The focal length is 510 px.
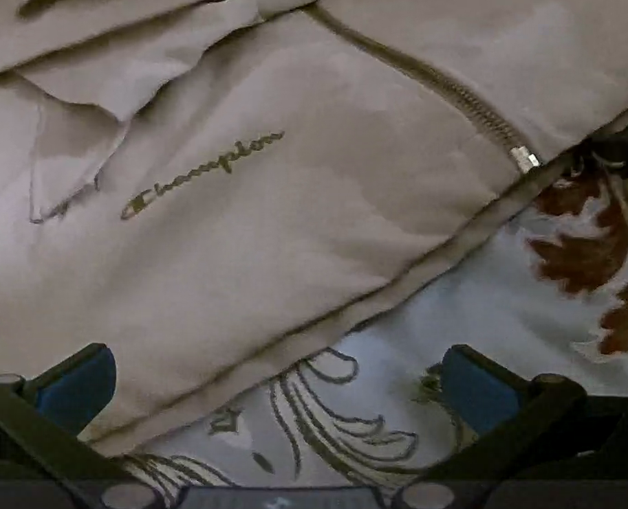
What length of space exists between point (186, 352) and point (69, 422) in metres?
0.060

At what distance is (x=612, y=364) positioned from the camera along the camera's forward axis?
15.4 centimetres

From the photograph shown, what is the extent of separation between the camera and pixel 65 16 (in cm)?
28.9

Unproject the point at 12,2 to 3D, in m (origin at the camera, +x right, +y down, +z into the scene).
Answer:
(-0.225, -0.189, 0.300)

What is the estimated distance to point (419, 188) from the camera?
0.592 feet

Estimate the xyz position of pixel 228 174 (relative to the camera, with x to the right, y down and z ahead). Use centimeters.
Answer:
(-3.5, -3.3, 20.6)

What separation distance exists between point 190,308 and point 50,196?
99 millimetres

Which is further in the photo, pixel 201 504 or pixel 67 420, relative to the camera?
pixel 67 420

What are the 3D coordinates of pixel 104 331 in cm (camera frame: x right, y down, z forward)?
(-7.5, 2.9, 17.2)

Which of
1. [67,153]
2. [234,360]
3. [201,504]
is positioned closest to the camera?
[201,504]

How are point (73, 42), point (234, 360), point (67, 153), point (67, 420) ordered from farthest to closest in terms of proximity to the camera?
point (73, 42), point (67, 153), point (234, 360), point (67, 420)

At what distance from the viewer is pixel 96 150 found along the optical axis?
0.226 meters

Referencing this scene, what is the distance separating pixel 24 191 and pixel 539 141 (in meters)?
0.227

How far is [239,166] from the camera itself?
207 mm

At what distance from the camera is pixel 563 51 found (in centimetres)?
21.4

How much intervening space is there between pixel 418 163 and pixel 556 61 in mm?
98

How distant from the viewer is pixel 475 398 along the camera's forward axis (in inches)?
4.73

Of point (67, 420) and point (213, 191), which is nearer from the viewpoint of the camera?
point (67, 420)

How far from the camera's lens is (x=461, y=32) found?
231 mm

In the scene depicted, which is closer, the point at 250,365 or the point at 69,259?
the point at 250,365

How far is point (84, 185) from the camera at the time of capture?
21.5 cm

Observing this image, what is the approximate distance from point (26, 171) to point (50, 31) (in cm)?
12.7

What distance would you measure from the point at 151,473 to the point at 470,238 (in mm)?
140
